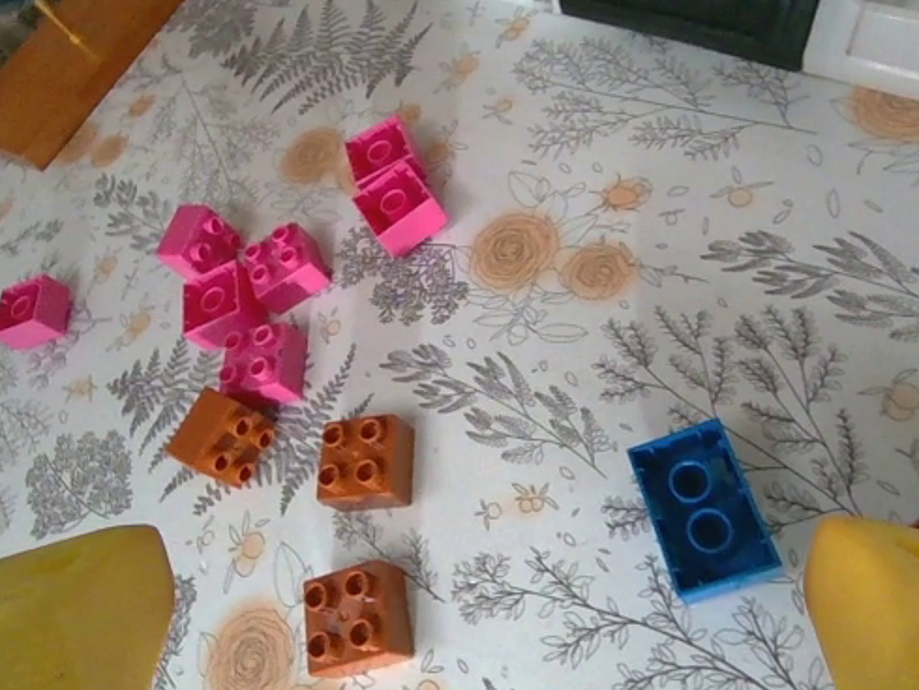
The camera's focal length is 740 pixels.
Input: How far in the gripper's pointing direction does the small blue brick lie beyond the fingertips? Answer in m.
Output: 0.102 m
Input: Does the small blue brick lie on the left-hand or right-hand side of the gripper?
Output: right
